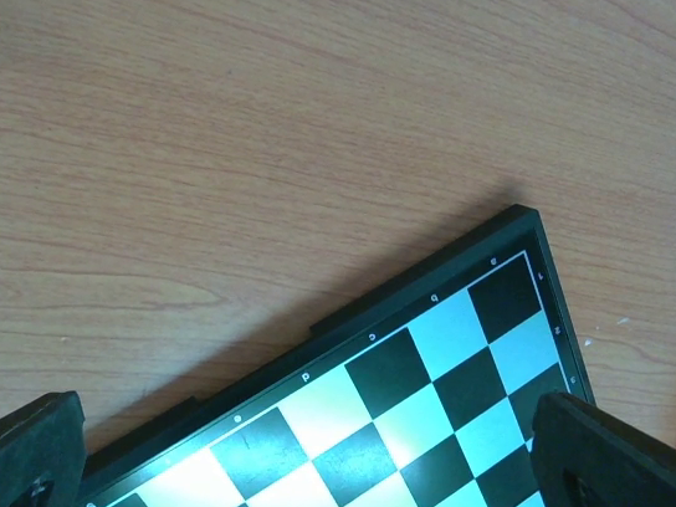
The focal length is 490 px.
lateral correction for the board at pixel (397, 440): Right.
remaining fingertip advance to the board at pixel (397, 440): 0.09 m.
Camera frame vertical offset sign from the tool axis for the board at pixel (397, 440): Down.
